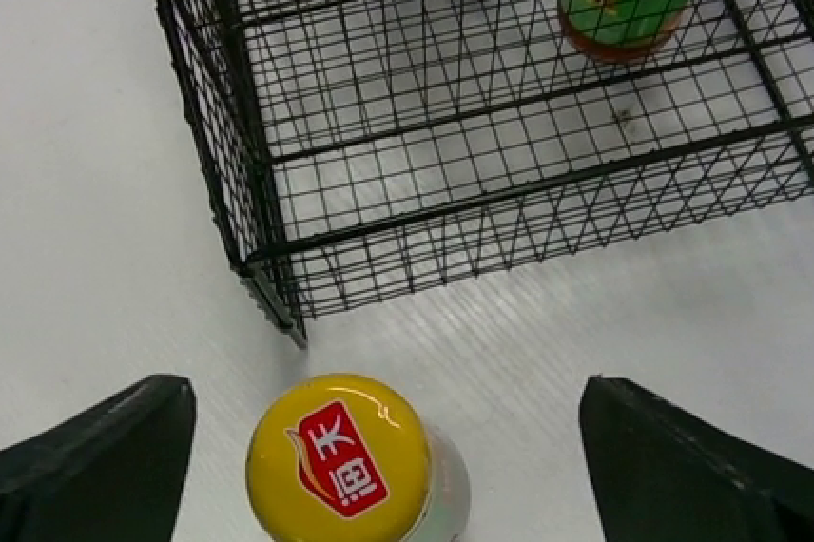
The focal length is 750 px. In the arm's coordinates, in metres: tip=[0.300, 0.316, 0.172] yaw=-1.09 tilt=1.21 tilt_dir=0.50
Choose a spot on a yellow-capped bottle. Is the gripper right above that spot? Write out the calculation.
Yellow-capped bottle: pixel (358, 489)
Going straight down, the gripper lands at: (383, 392)
Offset right in the image ≈ -0.003 m
Offset up in the image ≈ -0.020 m
Image right, in the arm's axes = (cos(yaw), sin(yaw)) = (cos(-1.09), sin(-1.09)) = (0.462, -0.887)
Image up, in the arm's axes = (-sin(yaw), cos(yaw)) = (0.887, 0.462)
Move = offset right × image right + offset up × image up = -0.003 × (0.462, -0.887) + (-0.020) × (0.887, 0.462) = (-0.019, -0.007) m
Target = tip + move = (0.300, 0.316) + (-0.019, -0.007) = (0.281, 0.309) m
Distance to move = √((-0.019)² + (-0.007)²) = 0.02025 m
Lined up (within 0.02 m)? 0.02025 ≥ 0.02, so no
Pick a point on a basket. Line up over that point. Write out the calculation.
Basket: pixel (404, 130)
Going straight down, the gripper lands at: (383, 392)
Offset right in the image ≈ -0.003 m
Offset up in the image ≈ 0.162 m
Image right, in the arm's axes = (cos(yaw), sin(yaw)) = (cos(-1.09), sin(-1.09)) = (0.462, -0.887)
Image up, in the arm's axes = (-sin(yaw), cos(yaw)) = (0.887, 0.462)
Move = offset right × image right + offset up × image up = -0.003 × (0.462, -0.887) + 0.162 × (0.887, 0.462) = (0.142, 0.078) m
Target = tip + move = (0.300, 0.316) + (0.142, 0.078) = (0.442, 0.394) m
Distance to move = √(0.142² + 0.078²) = 0.162 m
Lined up already (within 0.02 m)? 0.162 ≥ 0.02, so no
